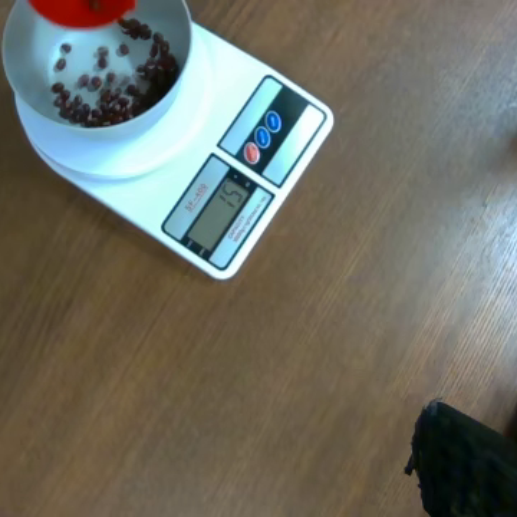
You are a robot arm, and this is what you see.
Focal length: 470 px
Projected onto the approach axis, the distance from the fingertips to the grey LCD display comes to 24.9 cm.
Lining my fingers up with the grey LCD display takes a sideways move of 1.6 cm to the right.
Lining my fingers up with the scale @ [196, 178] takes a sideways move of 0.6 cm to the left.
The fingertips would draw level with the scale after a forward move of 25.6 cm.
